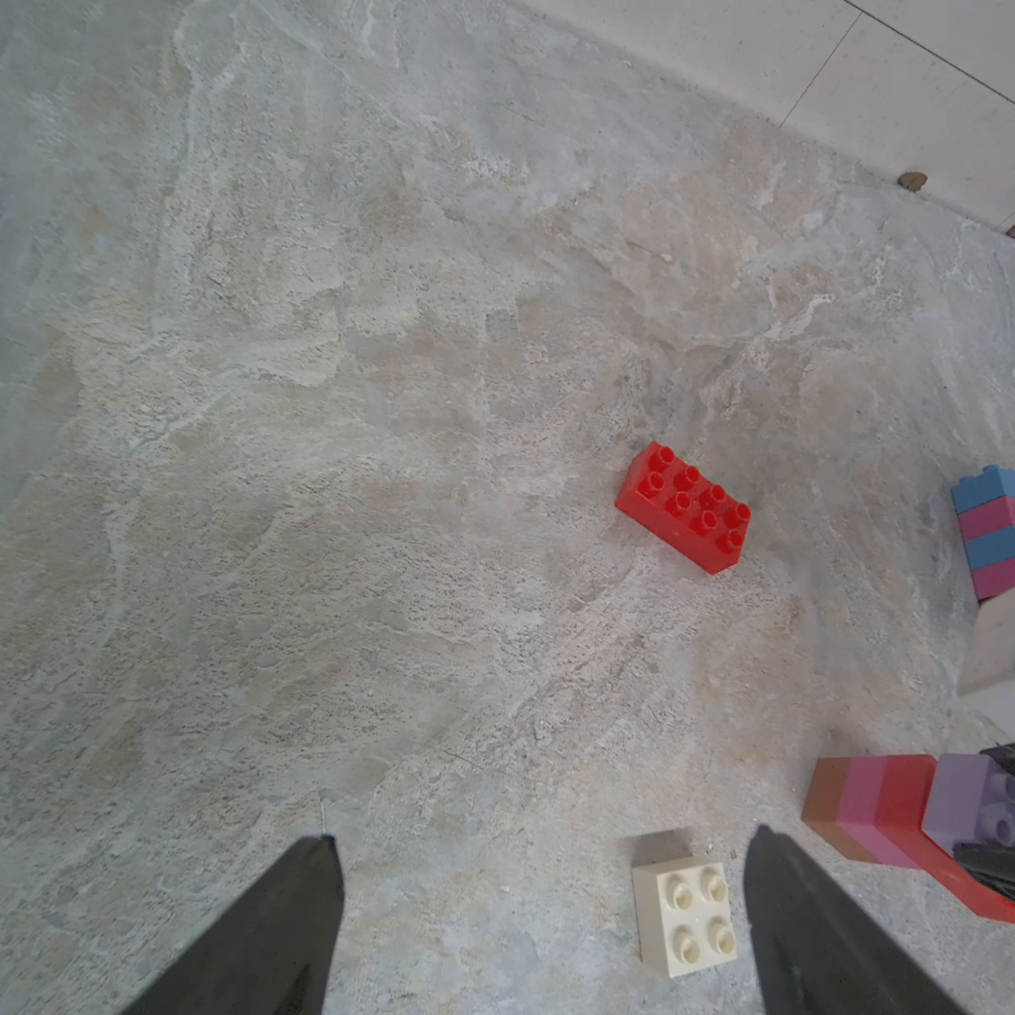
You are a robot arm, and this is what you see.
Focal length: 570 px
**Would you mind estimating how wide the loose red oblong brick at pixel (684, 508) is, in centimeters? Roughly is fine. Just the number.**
4

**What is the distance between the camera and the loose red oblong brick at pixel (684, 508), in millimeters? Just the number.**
260

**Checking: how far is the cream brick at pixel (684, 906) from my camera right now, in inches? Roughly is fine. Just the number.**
8

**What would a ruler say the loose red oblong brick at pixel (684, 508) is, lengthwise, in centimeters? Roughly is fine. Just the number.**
6

